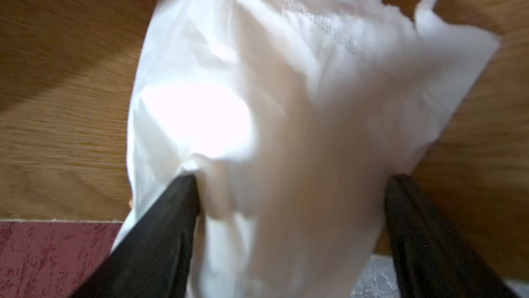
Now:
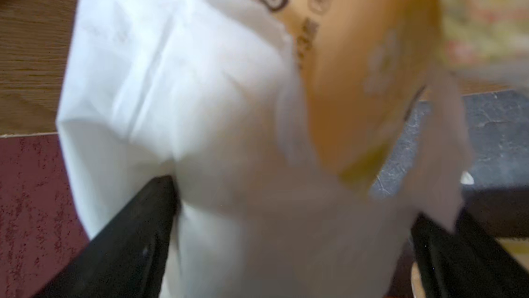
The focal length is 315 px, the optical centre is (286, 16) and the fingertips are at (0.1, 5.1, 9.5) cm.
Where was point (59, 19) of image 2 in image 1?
[127, 90]
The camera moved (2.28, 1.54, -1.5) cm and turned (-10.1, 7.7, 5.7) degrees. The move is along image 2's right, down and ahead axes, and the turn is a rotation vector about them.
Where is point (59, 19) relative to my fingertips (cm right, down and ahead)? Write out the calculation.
Match in image 1: (127, 90)
Lens distortion: small, but non-square pixels can throw off triangulation
Depth ≈ 17.3 cm
Right of the camera = (x - centre x) · depth / focal length = (59 - 286) · 17.3 / 315 = -12.5 cm
Down from the camera = (y - centre y) · depth / focal length = (19 - 16) · 17.3 / 315 = 0.2 cm
Offset = (right, down, depth) - fingertips = (-12.5, 0.2, 17.3) - (0.1, 5.1, 9.5) = (-12.6, -4.9, 7.8) cm
Would closing now pinch that exact spot? no
